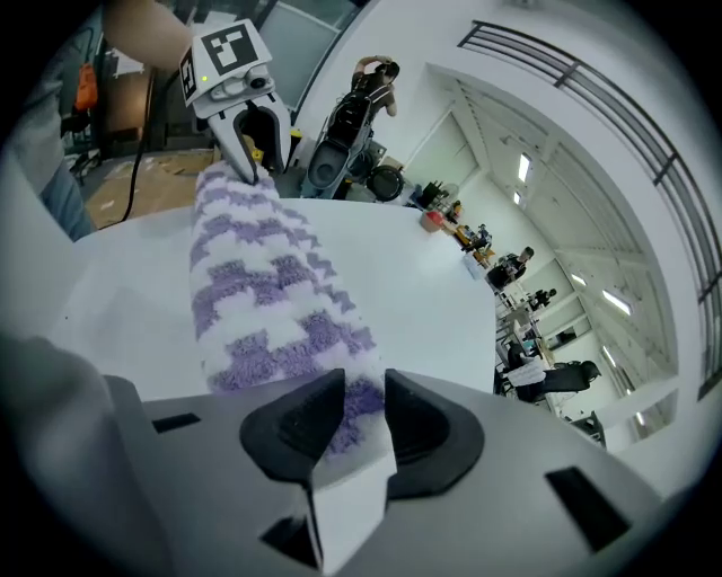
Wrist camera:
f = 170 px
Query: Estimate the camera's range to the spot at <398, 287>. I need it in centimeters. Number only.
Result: 32.5
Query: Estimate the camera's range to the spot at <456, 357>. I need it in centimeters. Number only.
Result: 29.6
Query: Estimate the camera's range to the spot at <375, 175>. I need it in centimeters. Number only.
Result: 203.3
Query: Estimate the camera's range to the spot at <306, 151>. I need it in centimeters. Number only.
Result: 206.9
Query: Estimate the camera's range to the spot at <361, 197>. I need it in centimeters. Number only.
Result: 204.3
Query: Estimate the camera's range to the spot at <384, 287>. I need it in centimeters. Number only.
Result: 30.0
